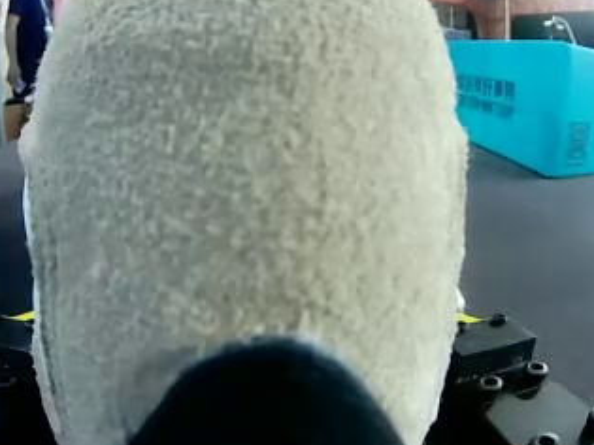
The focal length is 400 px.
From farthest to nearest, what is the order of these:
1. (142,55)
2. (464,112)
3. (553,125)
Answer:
(464,112) > (553,125) > (142,55)

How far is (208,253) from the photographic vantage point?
0.140ft

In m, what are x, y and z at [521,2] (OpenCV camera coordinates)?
(3.439, -2.983, 4.498)

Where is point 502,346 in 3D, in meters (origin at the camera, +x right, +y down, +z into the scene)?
(0.044, 0.028, 0.074)

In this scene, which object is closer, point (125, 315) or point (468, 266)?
point (125, 315)

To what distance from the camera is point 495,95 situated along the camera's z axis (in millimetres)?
436

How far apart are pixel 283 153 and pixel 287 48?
0.49 inches

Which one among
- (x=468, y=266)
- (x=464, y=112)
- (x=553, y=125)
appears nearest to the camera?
(x=468, y=266)

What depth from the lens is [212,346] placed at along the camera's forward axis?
42 mm

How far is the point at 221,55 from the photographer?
0.041 m

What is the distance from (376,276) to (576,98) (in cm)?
41.6

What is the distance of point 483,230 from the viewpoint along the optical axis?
0.837 ft

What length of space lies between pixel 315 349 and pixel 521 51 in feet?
1.516

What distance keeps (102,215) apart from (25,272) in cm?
18.1

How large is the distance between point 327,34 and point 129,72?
0.081ft

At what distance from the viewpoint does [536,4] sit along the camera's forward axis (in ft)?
14.416

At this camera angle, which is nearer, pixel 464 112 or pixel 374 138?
pixel 374 138

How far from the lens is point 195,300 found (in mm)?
43

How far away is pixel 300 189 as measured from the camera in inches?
1.72

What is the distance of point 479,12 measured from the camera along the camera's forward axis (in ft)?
15.918

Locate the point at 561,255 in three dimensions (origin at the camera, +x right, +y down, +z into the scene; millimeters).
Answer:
(171, 29, 216)

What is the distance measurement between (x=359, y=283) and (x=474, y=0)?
6.325 meters
